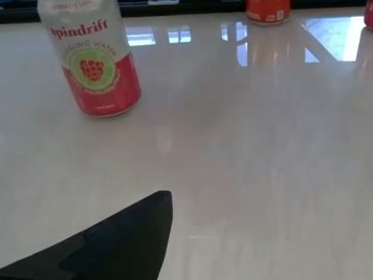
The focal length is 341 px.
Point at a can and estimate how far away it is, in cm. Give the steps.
Pixel: (91, 58)
Edges: (58, 55), (124, 33)
Span in pixels = sqrt((124 - 58)^2 + (55 - 33)^2) = 70 px
Real span: about 6.3 cm
Depth = focal length * real span / span in pixels = 341 * 6.3 / 70 = 30.7 cm
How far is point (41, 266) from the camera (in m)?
0.06
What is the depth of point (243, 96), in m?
0.37
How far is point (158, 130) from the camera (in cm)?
33.5
